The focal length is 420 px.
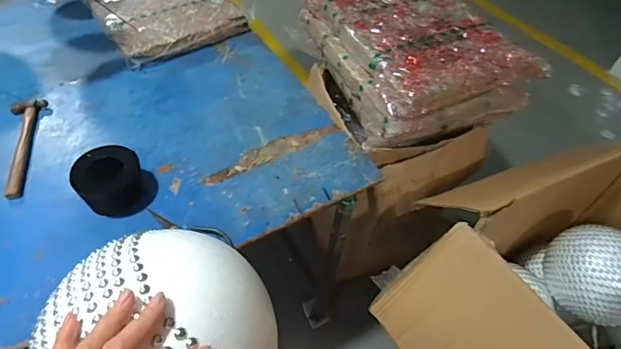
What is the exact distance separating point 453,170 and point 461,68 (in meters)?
0.284

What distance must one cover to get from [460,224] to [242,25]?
2.729ft

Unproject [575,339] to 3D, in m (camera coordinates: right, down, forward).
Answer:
(0.392, 0.242, 0.645)

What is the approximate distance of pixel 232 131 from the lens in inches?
37.31

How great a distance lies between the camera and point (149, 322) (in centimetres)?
28.1

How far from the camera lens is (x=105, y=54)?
1.124 m

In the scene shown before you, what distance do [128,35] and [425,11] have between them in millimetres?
806

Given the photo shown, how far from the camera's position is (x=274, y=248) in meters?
1.592

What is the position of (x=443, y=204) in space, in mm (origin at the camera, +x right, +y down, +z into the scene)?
(303, 66, 972)

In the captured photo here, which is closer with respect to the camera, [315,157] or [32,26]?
[315,157]

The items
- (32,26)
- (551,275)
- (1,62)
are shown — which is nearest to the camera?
(551,275)

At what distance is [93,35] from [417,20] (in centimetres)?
90.0

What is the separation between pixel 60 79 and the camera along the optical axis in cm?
105.8

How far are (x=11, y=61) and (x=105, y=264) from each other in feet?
3.495

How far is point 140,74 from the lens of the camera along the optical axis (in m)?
1.081

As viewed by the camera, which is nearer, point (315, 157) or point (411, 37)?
point (315, 157)

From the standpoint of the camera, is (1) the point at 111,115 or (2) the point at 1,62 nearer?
(1) the point at 111,115

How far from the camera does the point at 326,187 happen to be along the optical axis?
0.857 meters

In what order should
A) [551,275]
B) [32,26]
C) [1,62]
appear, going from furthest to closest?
[32,26] → [1,62] → [551,275]

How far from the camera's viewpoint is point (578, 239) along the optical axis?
3.001 feet

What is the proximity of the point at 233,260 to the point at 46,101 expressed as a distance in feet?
2.850

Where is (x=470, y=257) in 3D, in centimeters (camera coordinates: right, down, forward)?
(28.6, 14.8, 77.1)

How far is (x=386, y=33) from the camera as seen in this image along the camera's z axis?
1.019m
